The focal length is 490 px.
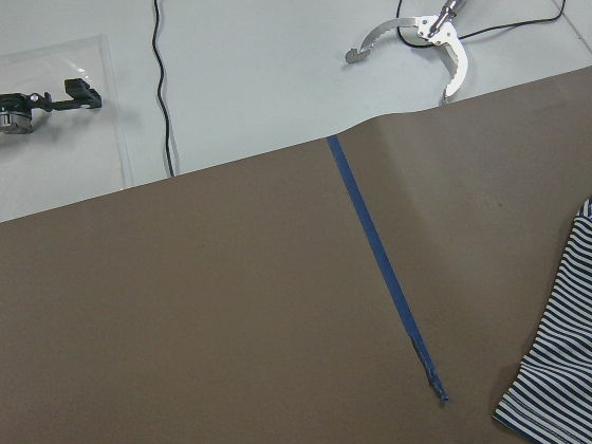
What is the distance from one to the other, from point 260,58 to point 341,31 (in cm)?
11.9

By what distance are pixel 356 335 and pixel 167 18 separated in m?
0.507

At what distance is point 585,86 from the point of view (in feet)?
1.630

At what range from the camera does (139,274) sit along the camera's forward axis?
41.3cm

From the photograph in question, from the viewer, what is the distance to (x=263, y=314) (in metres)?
0.399

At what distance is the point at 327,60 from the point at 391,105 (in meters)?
0.106

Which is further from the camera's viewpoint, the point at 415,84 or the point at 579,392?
the point at 415,84

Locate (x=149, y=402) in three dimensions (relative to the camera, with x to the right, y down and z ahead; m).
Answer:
(-0.110, 0.136, 0.371)

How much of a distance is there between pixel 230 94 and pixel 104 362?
1.187 feet

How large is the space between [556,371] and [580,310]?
0.059 metres

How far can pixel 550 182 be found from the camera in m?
0.452

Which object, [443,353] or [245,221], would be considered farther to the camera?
[245,221]

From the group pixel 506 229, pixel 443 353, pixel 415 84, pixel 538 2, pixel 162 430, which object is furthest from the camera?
pixel 538 2

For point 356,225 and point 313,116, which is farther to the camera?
point 313,116

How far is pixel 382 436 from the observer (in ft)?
1.186

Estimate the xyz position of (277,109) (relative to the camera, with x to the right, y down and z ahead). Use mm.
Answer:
(-23, -139, 607)

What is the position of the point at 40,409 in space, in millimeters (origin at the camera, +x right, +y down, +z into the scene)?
(-191, 141, 368)

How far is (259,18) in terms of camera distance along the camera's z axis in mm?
669

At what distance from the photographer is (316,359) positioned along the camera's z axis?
38.4cm

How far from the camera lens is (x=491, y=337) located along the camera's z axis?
0.392 metres

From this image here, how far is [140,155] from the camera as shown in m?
0.576

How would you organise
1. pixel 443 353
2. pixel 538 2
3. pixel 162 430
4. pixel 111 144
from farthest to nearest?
1. pixel 538 2
2. pixel 111 144
3. pixel 443 353
4. pixel 162 430

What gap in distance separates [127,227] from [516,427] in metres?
0.350
